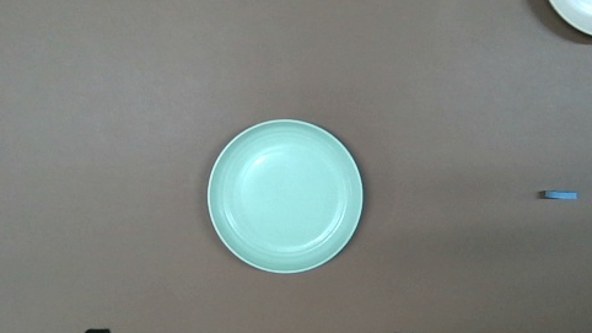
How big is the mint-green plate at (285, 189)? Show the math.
Physical size ≈ 19.8 cm
Opposite edges: (284, 119), (284, 272)
Size in the image = 272 − 119 = 153 px
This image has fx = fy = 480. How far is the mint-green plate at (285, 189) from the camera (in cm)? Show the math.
Distance = focal length × physical size / size in the image = 480 × 19.8 / 153 = 62.1 cm
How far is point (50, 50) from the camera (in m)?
0.63
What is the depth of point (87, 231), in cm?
65.1
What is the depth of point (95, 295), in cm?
65.8
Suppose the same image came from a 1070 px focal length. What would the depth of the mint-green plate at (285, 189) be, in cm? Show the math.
Distance = focal length × physical size / size in the image = 1070 × 19.8 / 153 = 138.5 cm
